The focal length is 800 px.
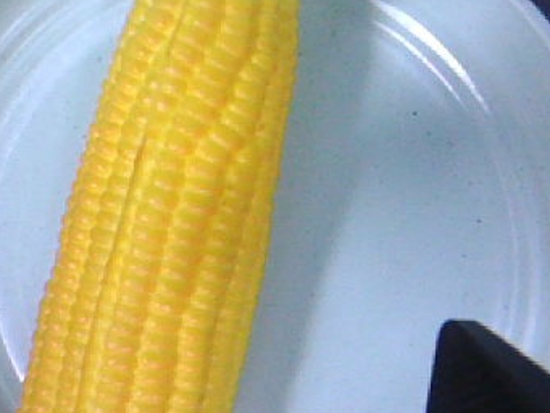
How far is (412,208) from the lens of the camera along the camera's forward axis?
7.76 inches

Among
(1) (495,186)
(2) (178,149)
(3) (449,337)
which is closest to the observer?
(3) (449,337)

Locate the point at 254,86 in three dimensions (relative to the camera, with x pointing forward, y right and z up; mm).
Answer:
(162, -4, 25)

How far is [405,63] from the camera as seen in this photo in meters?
0.193

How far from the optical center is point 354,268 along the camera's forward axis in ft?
0.658

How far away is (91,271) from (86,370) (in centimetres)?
2.1

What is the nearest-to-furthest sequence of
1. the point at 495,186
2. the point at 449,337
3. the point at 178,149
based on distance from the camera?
the point at 449,337 < the point at 178,149 < the point at 495,186

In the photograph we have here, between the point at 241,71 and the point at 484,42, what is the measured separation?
0.187 ft

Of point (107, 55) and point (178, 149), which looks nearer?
point (178, 149)

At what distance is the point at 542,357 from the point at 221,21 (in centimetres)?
10.4

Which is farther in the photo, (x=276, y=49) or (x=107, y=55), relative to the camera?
(x=107, y=55)

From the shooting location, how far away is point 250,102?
6.40 inches

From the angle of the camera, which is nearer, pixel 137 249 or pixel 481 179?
pixel 137 249

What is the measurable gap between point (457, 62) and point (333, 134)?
0.033m

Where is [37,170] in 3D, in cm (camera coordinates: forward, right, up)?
(21.3, -6.4, 1.0)

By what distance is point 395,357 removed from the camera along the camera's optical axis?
200 millimetres

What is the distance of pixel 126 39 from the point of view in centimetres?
16.8

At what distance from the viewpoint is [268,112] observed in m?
0.165

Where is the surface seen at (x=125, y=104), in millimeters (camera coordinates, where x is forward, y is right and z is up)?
(164, -31, 21)

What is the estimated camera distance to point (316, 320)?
20.3 cm

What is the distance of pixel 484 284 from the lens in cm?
19.4

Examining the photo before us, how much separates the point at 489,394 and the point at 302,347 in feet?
0.346

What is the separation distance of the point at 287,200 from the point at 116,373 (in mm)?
62
